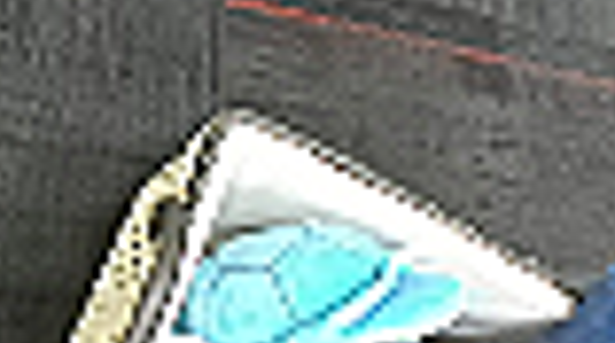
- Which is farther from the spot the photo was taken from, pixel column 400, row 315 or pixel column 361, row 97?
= pixel column 361, row 97
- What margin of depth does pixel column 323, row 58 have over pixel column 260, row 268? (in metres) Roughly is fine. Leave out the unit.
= 0.29
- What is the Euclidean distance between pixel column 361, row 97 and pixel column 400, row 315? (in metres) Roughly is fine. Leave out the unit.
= 0.34
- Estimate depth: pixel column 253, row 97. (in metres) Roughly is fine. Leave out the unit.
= 0.66
